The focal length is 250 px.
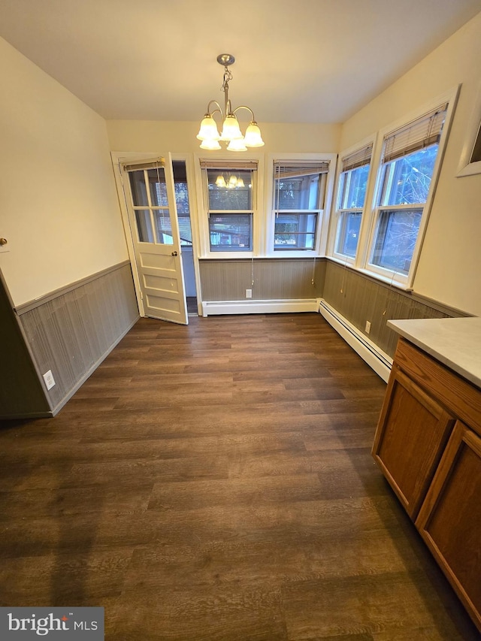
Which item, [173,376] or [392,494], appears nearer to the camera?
[392,494]

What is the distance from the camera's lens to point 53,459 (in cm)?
153

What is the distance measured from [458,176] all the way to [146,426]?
8.57 ft

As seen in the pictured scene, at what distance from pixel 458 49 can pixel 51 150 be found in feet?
9.34

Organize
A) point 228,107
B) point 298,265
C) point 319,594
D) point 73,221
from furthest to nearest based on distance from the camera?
point 298,265 > point 73,221 > point 228,107 > point 319,594

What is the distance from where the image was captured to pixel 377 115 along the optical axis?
2.27m

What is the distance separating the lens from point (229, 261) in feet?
11.3

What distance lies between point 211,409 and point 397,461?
4.00 feet

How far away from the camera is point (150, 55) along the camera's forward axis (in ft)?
5.59

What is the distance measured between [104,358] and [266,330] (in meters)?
1.88

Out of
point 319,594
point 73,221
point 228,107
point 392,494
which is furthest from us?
point 73,221

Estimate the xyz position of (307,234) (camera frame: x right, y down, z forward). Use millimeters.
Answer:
(946, -1230, 3502)

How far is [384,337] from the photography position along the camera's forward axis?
2273 mm

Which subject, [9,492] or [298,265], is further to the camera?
[298,265]

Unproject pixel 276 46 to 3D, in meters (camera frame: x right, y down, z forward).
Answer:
(0.24, -1.80, 1.62)

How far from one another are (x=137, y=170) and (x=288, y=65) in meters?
1.93

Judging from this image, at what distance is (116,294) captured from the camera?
9.65 ft

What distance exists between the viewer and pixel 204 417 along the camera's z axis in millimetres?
1827

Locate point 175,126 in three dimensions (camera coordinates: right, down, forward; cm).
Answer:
(-76, -227, 288)

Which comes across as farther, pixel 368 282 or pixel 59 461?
pixel 368 282

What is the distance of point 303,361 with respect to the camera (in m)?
2.47

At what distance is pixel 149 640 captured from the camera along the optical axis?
2.84 ft

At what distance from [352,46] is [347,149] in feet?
4.34
